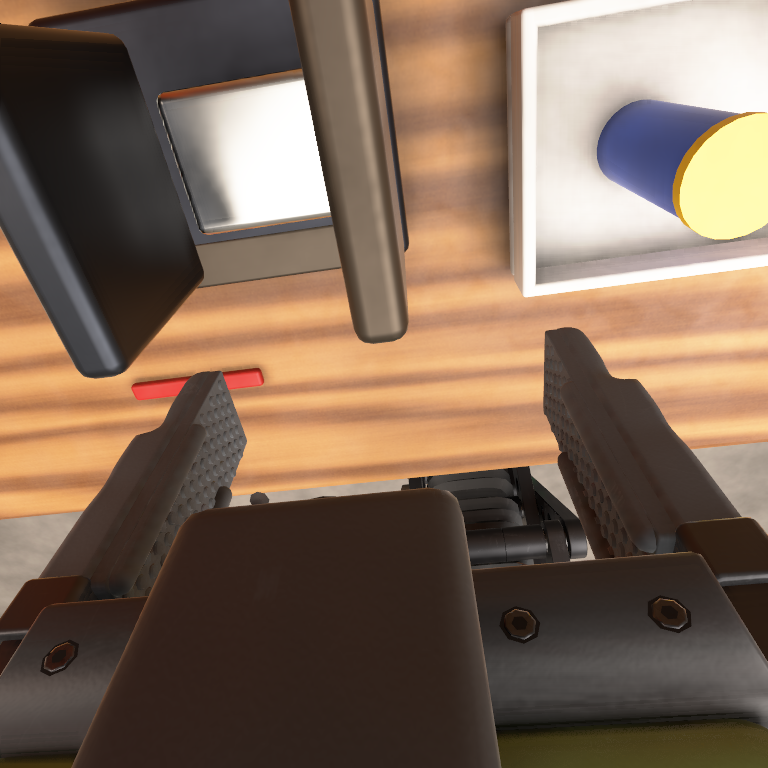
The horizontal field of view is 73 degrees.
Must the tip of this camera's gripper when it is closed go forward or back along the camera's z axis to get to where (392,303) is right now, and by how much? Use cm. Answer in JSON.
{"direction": "forward", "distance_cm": 5.9}

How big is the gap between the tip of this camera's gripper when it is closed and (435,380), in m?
0.346

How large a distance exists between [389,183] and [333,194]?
22 mm

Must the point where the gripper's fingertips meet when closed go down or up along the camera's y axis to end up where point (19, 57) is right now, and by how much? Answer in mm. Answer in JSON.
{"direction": "up", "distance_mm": 124}

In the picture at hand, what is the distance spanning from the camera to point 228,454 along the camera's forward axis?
0.502 ft

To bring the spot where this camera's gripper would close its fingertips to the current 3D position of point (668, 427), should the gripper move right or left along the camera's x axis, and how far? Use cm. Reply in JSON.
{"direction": "right", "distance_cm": 5.7}

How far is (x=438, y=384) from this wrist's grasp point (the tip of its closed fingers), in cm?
34.9

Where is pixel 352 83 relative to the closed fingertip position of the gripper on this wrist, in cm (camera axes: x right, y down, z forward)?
(-1.1, -10.3, 1.6)

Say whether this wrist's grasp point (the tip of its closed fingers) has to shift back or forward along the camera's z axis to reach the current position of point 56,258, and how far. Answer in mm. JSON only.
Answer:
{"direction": "forward", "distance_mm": 50}

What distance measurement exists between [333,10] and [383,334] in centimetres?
11.5

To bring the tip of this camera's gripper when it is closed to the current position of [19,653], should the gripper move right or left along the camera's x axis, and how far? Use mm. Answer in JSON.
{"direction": "left", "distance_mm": 50}

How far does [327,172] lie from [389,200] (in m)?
0.025

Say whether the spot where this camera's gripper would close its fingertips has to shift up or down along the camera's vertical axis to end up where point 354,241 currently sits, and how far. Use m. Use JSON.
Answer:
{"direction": "up", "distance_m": 0.058}

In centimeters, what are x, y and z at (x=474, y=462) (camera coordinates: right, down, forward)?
(9.7, 8.4, 55.5)

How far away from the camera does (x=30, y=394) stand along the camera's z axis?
51.5 centimetres

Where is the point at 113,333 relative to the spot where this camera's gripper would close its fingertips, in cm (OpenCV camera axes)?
(-12.2, -2.4, 7.4)

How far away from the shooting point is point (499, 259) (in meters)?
0.436

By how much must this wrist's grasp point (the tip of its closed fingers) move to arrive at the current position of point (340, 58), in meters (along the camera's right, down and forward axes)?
(-0.015, -0.109, 0.012)

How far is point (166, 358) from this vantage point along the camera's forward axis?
1.612 ft

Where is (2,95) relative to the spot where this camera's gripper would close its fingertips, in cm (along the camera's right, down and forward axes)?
(-13.6, -10.4, 2.5)
